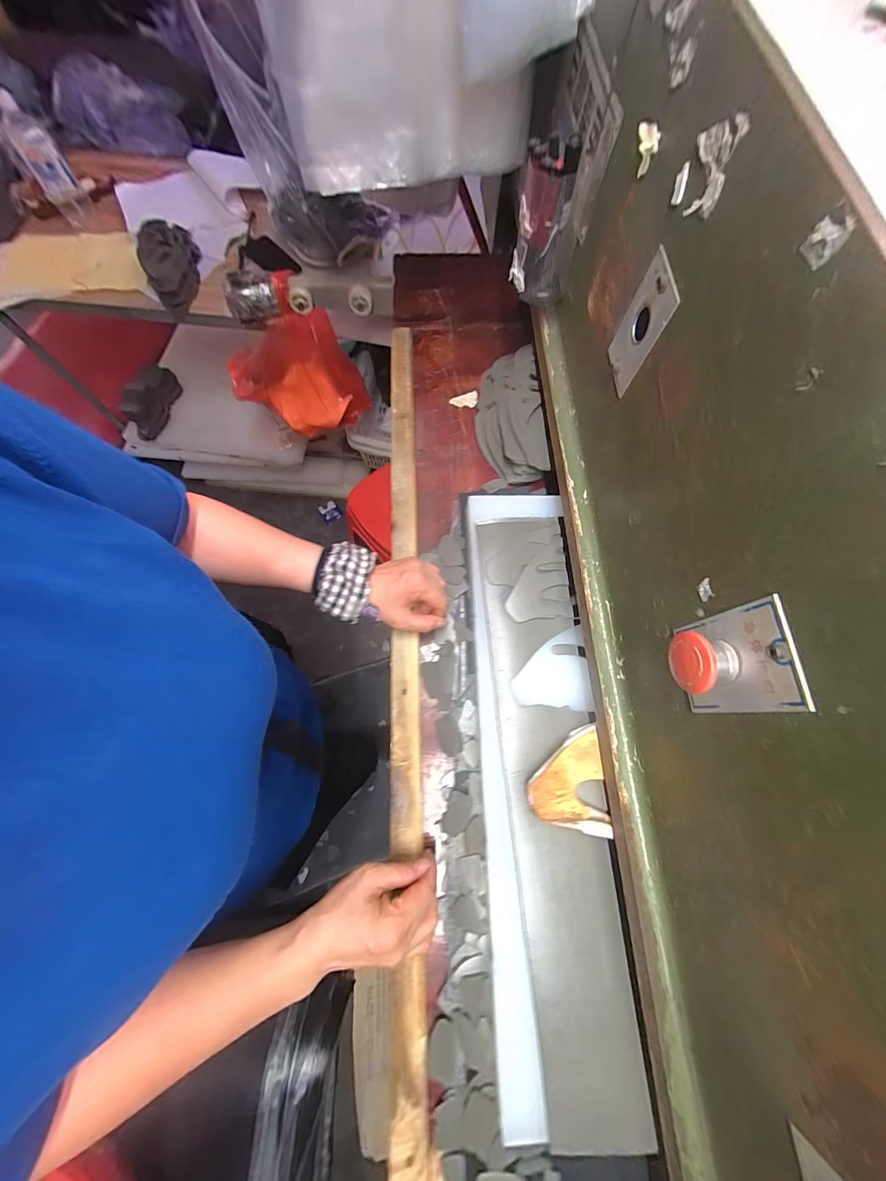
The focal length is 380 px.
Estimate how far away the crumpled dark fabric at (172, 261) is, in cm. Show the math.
Edges: (149, 219), (188, 312)
Actual size ≈ 22.9 cm
Size in the image = √((188 - 149)² + (312 - 219)²) = 101 px
Depth = focal length · actual size / size in the image = 380 · 22.9 / 101 = 86.2 cm
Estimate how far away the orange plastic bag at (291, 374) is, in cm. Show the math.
Edges: (271, 321), (331, 430)
Actual size ≈ 30.0 cm
Size in the image = √((331 - 271)² + (430 - 321)²) = 124 px
Depth = focal length · actual size / size in the image = 380 · 30.0 / 124 = 91.9 cm
